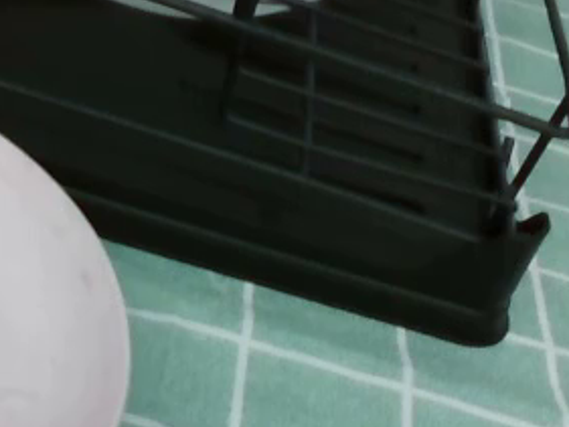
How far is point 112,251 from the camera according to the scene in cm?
36.4

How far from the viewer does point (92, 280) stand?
0.312 meters

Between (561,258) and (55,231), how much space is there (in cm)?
20.0

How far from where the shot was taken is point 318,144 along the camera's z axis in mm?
418

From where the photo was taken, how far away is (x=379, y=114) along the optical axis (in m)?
0.428

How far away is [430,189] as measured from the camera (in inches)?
16.38

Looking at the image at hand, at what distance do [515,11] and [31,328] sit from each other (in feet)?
1.103

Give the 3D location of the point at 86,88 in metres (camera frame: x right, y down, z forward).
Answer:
(-0.065, -0.042, 0.399)

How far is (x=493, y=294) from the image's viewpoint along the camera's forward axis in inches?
15.27

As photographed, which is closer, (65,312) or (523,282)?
(65,312)

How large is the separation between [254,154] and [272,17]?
94 mm

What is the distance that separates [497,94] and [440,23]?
37 millimetres

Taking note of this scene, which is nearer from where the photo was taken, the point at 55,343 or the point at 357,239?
the point at 55,343

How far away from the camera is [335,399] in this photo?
1.146 feet

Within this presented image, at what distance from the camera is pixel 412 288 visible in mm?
384

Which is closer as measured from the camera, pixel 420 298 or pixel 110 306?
pixel 110 306

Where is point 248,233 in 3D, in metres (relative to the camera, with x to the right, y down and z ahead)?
(-0.011, 0.006, 0.376)

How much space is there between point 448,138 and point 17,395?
19.7cm

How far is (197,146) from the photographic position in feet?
1.189

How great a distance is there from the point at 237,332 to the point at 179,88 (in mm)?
100

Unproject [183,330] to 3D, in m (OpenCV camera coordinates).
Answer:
(-0.029, 0.034, 0.348)
